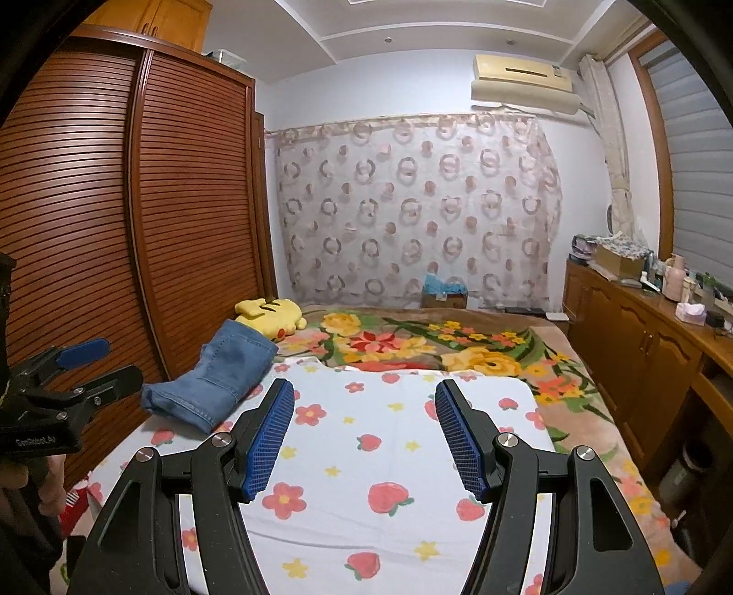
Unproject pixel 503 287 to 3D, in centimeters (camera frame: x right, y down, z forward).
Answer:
(106.2, -20.1, 193.7)

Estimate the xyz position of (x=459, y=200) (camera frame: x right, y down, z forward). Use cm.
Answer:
(69.5, -80.8, 181.4)

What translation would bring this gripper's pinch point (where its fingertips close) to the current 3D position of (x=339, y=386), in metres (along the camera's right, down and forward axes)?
(-0.050, 0.121, 0.476)

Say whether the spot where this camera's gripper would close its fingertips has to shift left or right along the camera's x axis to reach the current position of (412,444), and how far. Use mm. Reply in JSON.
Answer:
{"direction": "right", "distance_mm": 85}

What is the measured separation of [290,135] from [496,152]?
5.313ft

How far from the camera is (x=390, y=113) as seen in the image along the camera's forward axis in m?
1.741

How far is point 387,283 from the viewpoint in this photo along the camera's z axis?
2.188 m

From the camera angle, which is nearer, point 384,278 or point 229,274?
point 229,274

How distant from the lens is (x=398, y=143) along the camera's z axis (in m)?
1.789

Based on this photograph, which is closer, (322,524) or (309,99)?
(322,524)

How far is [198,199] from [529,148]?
2.059 metres

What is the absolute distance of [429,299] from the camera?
6.693ft

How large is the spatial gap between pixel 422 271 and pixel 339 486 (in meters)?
1.875

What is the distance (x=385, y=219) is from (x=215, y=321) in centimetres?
148.3

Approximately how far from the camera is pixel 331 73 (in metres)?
1.699

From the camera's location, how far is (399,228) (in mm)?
2015

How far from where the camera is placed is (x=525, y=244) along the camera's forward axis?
177.4cm

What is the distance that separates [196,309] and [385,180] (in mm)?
1618

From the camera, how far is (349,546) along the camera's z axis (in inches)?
10.49

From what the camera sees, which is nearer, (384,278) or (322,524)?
(322,524)

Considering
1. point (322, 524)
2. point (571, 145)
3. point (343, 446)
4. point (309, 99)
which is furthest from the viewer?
point (309, 99)

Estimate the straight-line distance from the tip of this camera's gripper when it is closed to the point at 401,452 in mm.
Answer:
357

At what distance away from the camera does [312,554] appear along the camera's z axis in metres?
0.253

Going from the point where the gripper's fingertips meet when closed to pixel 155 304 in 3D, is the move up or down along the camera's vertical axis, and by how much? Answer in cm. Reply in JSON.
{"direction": "up", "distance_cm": 6.4}

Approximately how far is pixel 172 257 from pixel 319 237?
5.146 ft

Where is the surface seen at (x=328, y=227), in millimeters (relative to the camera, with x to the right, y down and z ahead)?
(-265, -688, 2166)

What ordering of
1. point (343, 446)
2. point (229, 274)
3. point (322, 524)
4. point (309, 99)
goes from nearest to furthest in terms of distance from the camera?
point (322, 524), point (343, 446), point (229, 274), point (309, 99)
